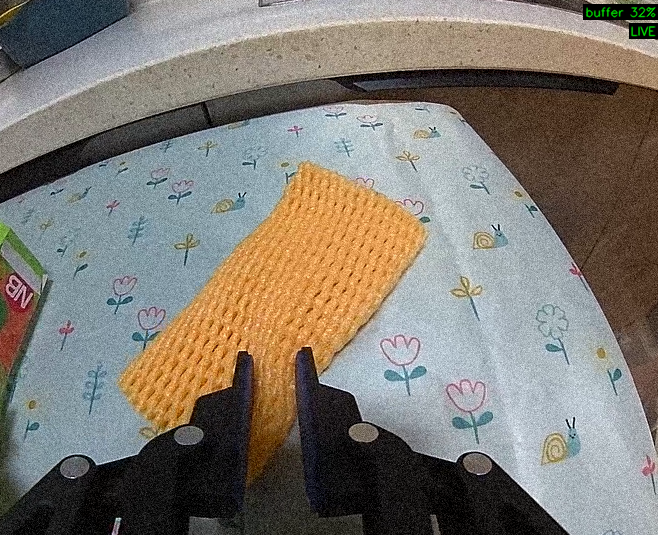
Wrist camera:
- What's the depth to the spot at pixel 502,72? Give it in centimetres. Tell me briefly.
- The spot at pixel 502,72 sits 25.0 centimeters from the camera.
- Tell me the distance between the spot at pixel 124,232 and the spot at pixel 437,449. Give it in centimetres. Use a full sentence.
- The segment joining the spot at pixel 124,232 and the spot at pixel 437,449 has a length of 19.6 centimeters.
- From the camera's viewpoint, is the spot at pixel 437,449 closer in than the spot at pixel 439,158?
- yes
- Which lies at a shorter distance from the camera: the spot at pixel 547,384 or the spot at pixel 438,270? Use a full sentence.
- Of the two, the spot at pixel 547,384 and the spot at pixel 438,270, the one nearest the camera is the spot at pixel 547,384.
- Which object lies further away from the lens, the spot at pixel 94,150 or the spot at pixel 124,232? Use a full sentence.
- In this photo, of the spot at pixel 94,150 and the spot at pixel 124,232, the more distant one is the spot at pixel 94,150.
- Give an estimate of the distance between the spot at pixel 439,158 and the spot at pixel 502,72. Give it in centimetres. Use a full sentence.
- The vector from the spot at pixel 439,158 to the spot at pixel 502,72 has a length of 12.8 centimeters.
